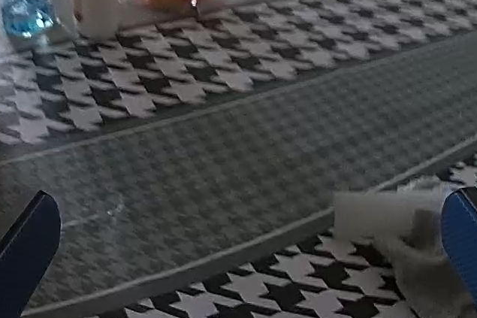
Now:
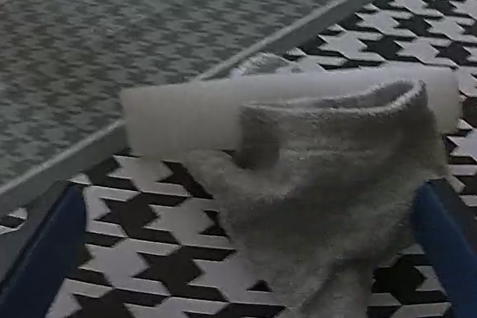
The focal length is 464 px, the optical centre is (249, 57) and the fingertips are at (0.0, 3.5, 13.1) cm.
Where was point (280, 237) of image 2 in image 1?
[432, 289]
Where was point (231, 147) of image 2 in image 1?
[404, 235]
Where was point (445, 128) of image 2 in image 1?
out of view
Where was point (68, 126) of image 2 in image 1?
[280, 212]
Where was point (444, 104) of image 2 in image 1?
out of view
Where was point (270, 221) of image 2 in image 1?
[428, 279]
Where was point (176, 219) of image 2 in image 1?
[361, 278]
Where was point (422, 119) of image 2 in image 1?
out of view
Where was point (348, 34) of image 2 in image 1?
[469, 169]
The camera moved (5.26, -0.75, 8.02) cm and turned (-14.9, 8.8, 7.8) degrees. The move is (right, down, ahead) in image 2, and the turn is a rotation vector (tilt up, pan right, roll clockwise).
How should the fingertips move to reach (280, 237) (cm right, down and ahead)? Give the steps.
Match in image 1: (432, 289)
Lens distortion: too large to triangulate
Depth ≈ 11.6 cm
Right of the camera ≈ 0.8 cm
Down from the camera ≈ 4.8 cm
Offset = (right, down, depth) - fingertips = (0.8, 4.8, 11.6) - (0.0, 3.5, 13.1) = (0.8, 1.3, -1.5) cm
Between the fingers? yes
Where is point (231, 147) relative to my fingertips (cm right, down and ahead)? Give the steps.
Match in image 1: (404, 235)
Lens distortion: too large to triangulate
Depth ≈ 13.1 cm
Right of the camera = (x - centre x) · depth / focal length = (231 - 249) · 13.1 / 464 = -0.5 cm
Down from the camera = (y - centre y) · depth / focal length = (147 - 57) · 13.1 / 464 = 2.5 cm
Offset = (right, down, depth) - fingertips = (-0.5, 2.5, 13.1) - (0.0, 3.5, 13.1) = (-0.5, -1.0, 0.0) cm
Between the fingers? yes
